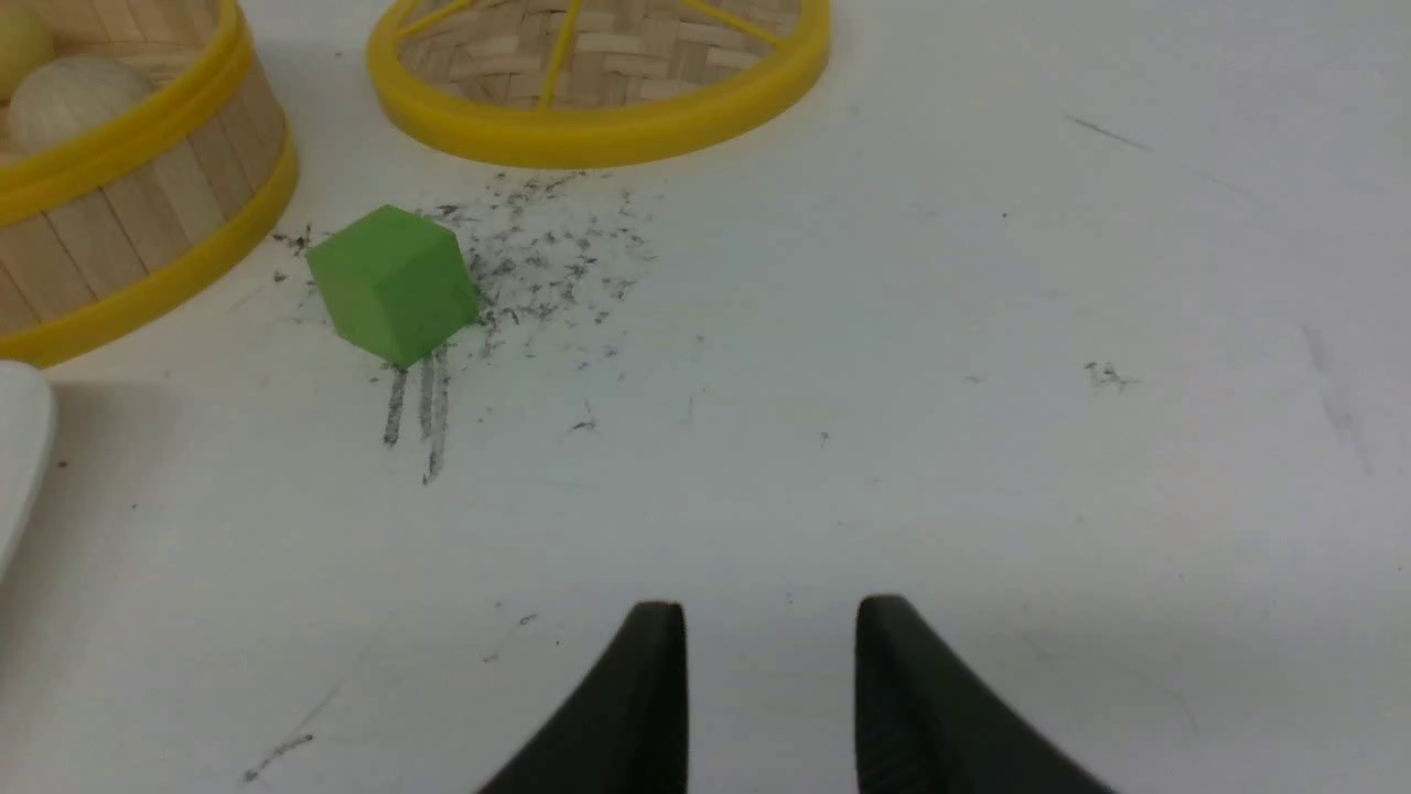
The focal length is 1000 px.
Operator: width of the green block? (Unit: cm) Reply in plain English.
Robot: Approximately 4.9 cm.
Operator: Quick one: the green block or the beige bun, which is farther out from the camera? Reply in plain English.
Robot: The beige bun is more distant.
